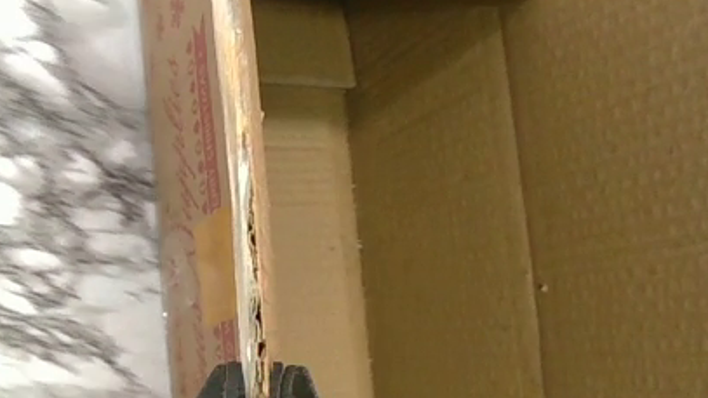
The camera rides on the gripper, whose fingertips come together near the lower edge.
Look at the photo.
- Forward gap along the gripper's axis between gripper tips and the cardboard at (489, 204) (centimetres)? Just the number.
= 14.3
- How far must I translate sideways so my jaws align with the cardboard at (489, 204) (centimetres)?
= right 9.2
